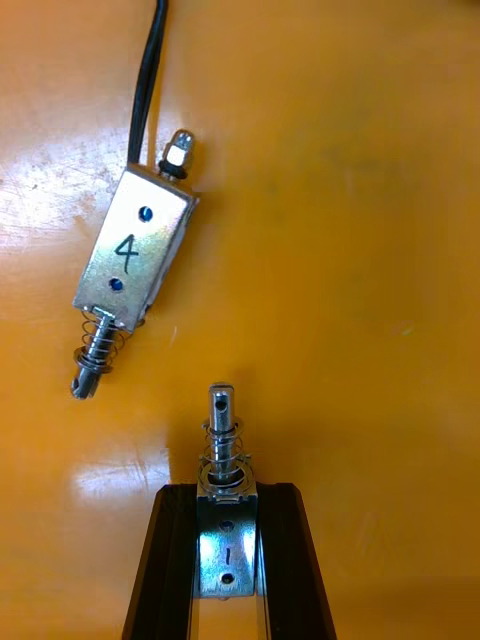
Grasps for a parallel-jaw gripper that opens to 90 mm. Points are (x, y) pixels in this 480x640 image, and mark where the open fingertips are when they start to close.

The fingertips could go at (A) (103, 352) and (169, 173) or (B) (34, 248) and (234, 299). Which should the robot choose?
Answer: B

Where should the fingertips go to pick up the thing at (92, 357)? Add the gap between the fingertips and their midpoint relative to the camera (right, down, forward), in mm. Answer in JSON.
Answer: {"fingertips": [[53, 234], [206, 306]], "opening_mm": 37, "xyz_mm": [-22, -9, 87]}

